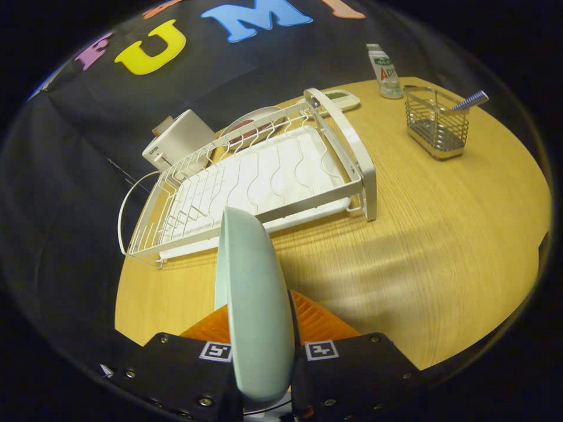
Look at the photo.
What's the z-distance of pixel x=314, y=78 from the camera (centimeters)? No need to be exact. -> From the viewpoint of this photo, pixel x=314, y=78 is 57 cm away.
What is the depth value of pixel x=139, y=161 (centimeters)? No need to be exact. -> The range from the camera to pixel x=139, y=161 is 74 cm.
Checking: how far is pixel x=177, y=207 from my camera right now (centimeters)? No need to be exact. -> The distance from the camera to pixel x=177, y=207 comes out to 39 cm.
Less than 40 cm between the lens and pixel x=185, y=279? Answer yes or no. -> Yes.
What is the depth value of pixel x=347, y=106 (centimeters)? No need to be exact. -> By my estimate, pixel x=347, y=106 is 37 cm from the camera.
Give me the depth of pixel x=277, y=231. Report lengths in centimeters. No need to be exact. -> Relative to the camera, pixel x=277, y=231 sits at a depth of 25 cm.
